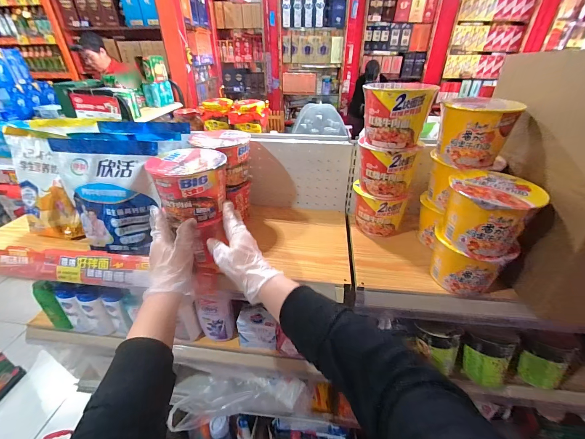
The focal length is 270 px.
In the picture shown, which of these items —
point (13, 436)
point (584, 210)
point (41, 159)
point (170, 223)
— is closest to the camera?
point (584, 210)

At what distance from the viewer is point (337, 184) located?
0.750m

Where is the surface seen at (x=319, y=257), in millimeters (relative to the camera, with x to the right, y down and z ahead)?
(62, 86, 618)

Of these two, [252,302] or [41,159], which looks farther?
[41,159]

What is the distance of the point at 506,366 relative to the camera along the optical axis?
60.6 cm

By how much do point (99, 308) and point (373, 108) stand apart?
0.811 m

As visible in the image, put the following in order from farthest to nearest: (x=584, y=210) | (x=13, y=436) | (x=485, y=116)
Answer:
(x=13, y=436) > (x=485, y=116) > (x=584, y=210)

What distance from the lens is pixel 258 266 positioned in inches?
17.19

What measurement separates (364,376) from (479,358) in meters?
0.471

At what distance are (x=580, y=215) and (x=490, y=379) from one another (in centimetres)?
43.3

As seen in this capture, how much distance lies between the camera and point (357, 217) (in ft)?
2.234

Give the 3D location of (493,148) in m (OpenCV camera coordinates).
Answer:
(0.360, -0.127, 0.487)

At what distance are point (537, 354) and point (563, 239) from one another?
0.351 m

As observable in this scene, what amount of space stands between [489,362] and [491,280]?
0.254 metres

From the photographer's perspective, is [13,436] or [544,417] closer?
[544,417]

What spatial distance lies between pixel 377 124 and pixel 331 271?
1.025 feet

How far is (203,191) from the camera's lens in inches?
19.55

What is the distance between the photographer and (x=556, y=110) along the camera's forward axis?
444 millimetres

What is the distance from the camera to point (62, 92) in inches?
69.48

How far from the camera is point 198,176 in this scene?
0.477 metres

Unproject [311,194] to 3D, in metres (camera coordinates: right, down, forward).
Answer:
(0.053, -0.073, 0.774)

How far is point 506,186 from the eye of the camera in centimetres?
43.2
